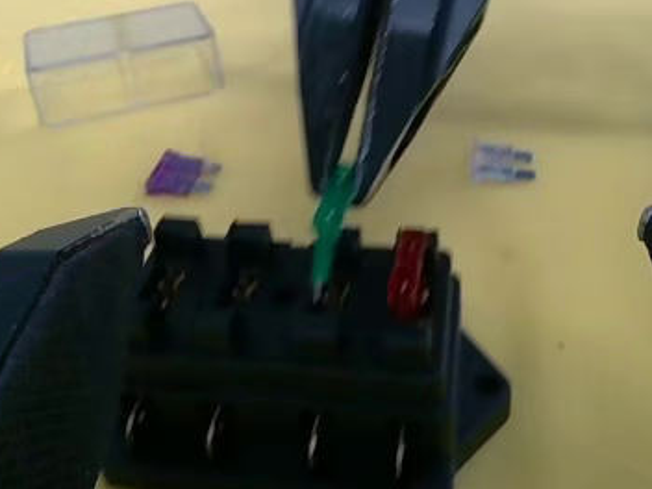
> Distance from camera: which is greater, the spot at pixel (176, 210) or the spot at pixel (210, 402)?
the spot at pixel (176, 210)
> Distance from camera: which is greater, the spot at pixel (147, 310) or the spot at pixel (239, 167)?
the spot at pixel (239, 167)
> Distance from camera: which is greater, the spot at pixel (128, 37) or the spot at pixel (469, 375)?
the spot at pixel (128, 37)
